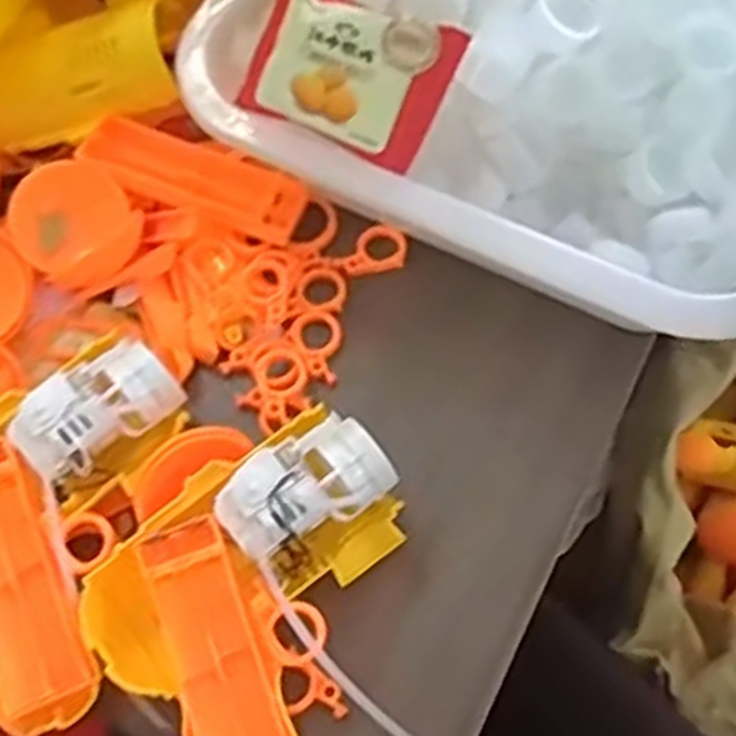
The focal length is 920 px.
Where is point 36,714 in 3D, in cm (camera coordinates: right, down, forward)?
(-12.8, 13.4, 36.9)

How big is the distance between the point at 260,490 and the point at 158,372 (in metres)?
0.070

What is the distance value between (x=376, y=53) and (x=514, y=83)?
63 mm

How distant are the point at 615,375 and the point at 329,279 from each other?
0.146 meters

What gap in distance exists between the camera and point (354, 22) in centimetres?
37.4

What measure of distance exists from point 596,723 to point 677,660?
0.723ft

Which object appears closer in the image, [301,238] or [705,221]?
[705,221]

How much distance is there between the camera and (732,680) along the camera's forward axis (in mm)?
647

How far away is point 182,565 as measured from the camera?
37.4 centimetres

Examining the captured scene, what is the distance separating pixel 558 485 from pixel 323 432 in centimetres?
11.0

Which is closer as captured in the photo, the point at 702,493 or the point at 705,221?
the point at 705,221

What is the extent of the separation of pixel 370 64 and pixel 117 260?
0.524 ft

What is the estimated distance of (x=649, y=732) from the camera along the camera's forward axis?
538mm

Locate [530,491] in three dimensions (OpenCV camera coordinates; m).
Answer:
(0.073, 0.055, 0.415)

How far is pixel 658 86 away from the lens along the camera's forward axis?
0.397m

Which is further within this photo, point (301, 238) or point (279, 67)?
point (301, 238)

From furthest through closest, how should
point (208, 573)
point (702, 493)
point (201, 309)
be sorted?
point (702, 493) → point (201, 309) → point (208, 573)

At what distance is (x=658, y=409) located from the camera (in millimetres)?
722

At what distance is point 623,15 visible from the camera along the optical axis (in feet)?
1.284

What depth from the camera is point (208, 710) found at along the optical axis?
1.188 ft

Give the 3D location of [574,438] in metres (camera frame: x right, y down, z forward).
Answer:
(0.094, 0.032, 0.419)

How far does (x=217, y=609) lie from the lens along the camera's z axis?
0.373m

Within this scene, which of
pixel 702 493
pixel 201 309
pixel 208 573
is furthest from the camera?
pixel 702 493
